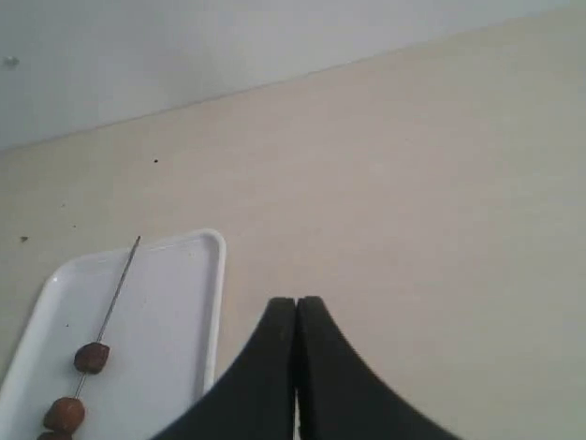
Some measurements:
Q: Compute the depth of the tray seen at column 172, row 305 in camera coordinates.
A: Approximately 409 mm.
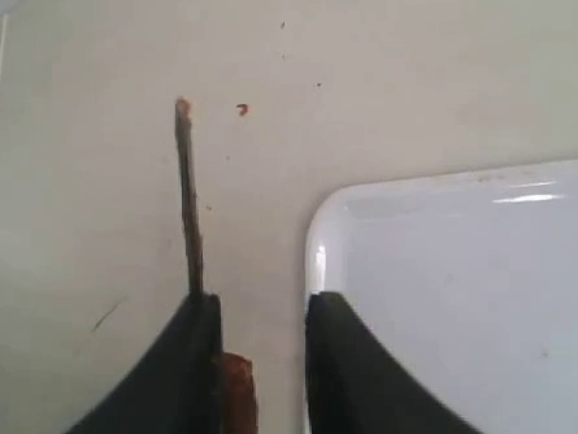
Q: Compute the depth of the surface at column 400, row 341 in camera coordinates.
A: Approximately 292 mm.
